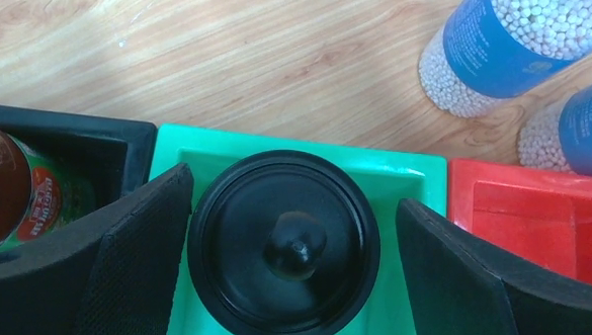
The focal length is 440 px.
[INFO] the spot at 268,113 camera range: 26 cm
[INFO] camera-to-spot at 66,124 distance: 17 cm
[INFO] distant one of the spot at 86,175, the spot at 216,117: the spot at 216,117
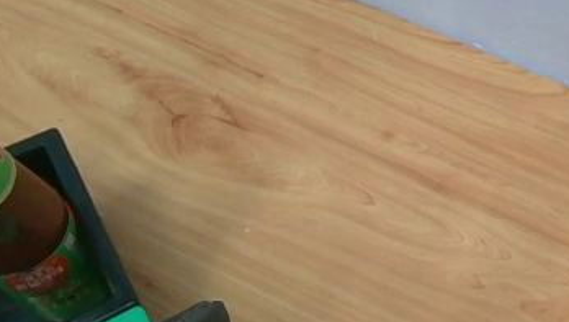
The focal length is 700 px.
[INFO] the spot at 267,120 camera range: 50 cm
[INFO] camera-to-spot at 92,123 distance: 52 cm
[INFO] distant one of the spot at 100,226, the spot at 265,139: the spot at 265,139
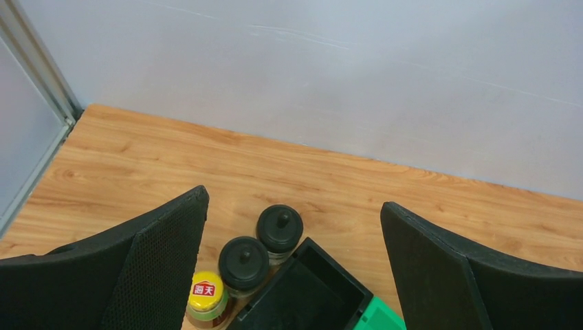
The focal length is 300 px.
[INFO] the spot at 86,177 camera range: 48 cm
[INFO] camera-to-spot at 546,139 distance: 53 cm
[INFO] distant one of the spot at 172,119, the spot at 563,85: the spot at 172,119
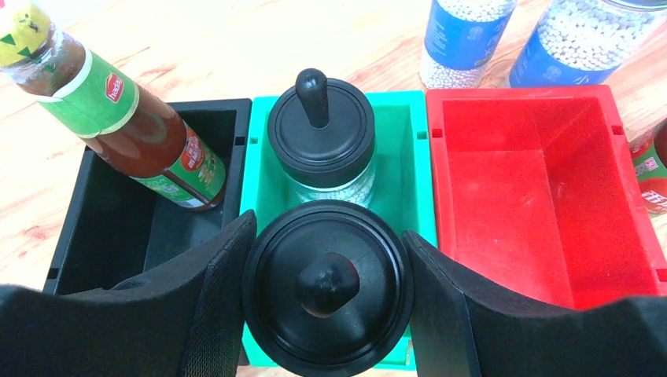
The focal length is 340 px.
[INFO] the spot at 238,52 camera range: 36 cm
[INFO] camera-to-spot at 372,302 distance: 10 cm
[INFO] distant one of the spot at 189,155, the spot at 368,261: the spot at 189,155
